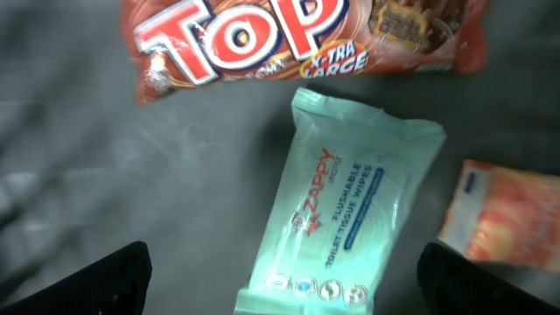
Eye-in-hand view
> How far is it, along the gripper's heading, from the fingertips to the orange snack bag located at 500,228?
45 mm
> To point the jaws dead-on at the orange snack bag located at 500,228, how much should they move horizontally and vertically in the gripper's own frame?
right 115 mm and down 26 mm
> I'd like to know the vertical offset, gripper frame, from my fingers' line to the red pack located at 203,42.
up 63 mm
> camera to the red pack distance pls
121 mm
